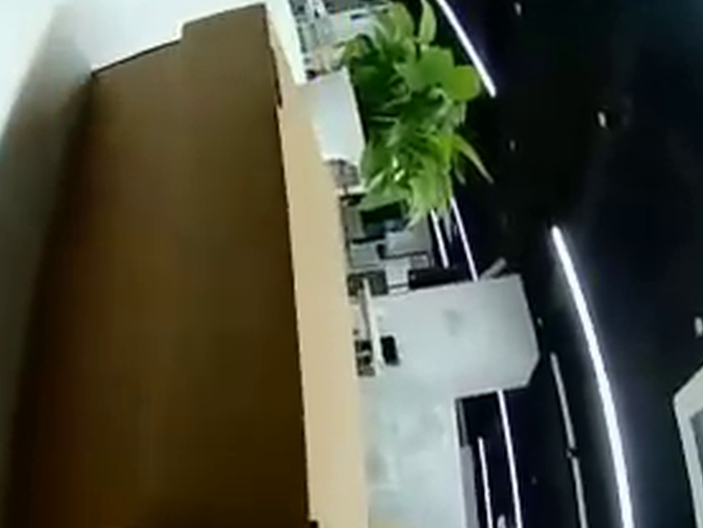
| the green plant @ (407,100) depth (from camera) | 0.826 meters |
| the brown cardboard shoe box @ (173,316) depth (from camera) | 0.144 meters |
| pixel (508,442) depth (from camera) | 5.666 meters |
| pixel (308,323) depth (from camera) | 0.150 meters |
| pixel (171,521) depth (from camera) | 0.111 meters |
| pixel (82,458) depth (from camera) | 0.125 meters |
